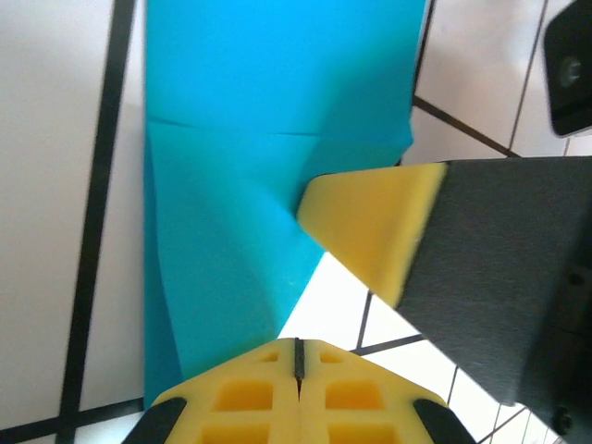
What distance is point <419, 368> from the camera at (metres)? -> That's 0.184 metres.
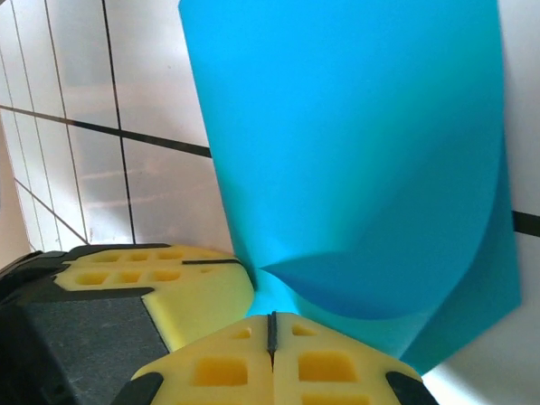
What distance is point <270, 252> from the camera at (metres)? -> That's 0.122 metres.
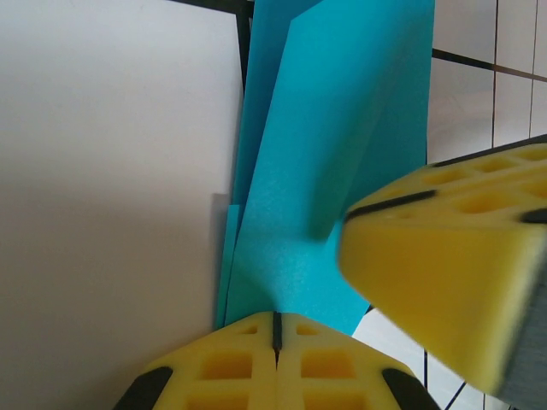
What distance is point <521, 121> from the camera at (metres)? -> That's 0.261 metres.
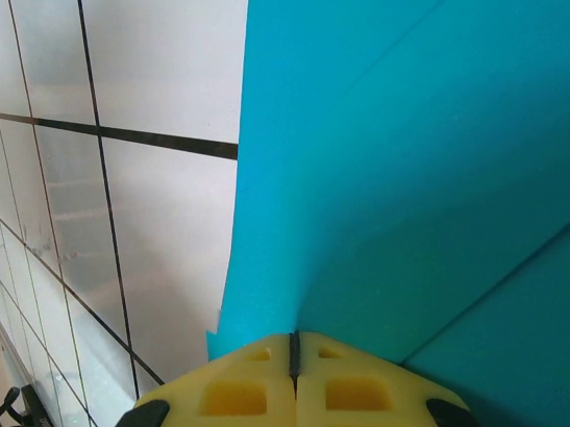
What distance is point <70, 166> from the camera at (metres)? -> That's 0.196 metres.
